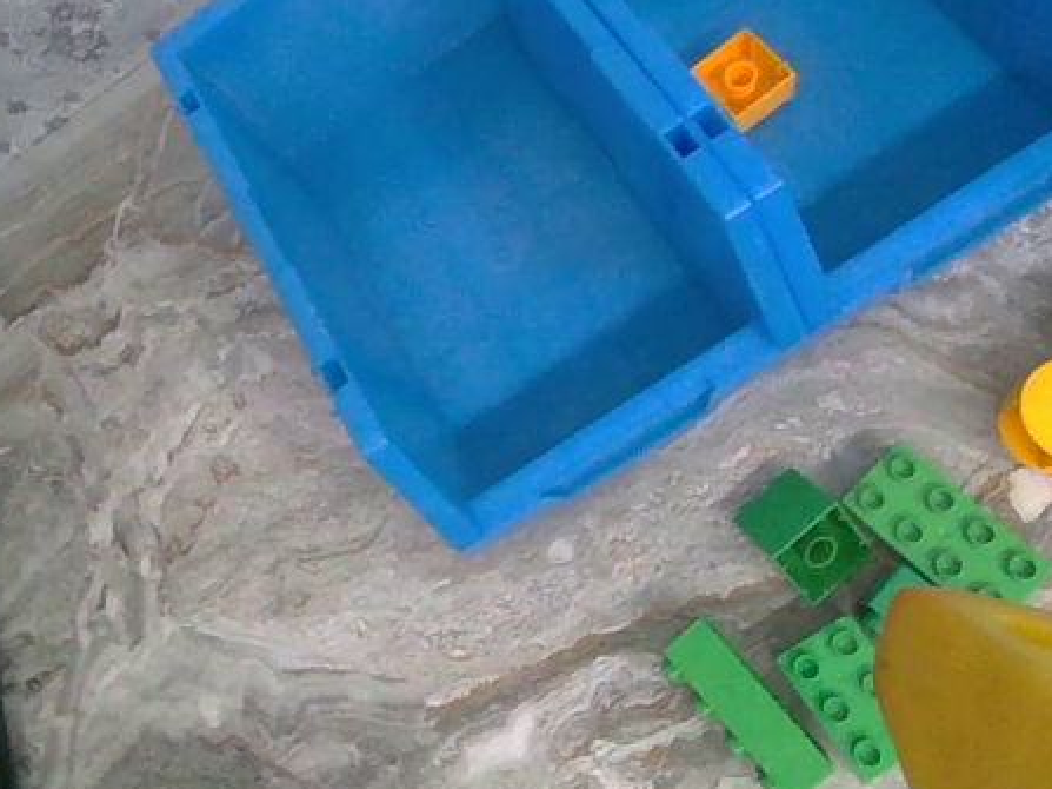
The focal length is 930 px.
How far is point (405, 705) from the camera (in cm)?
39.4
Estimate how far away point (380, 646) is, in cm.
40.5
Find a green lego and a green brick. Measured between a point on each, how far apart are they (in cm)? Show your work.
Green lego: at (702, 660), depth ≈ 33.4 cm
Green brick: at (959, 545), depth ≈ 32.7 cm
Gap across the image ≈ 10.0 cm
Depth gap = 33.4 - 32.7 = 0.7 cm
Total distance = √(gap across the image² + depth gap²) = √(10.0² + 0.7²) = 10.0 cm
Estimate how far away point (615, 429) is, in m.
0.34
